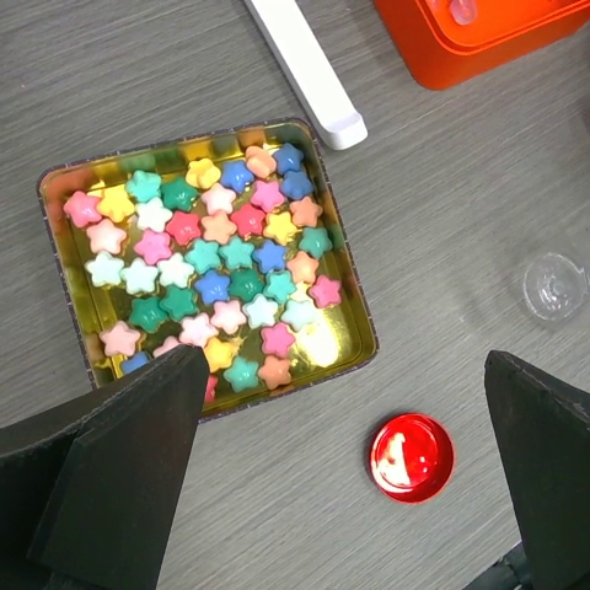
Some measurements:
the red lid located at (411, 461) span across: 6.3 cm.
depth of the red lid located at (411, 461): 36.1 cm.
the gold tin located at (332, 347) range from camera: 34.7 cm.
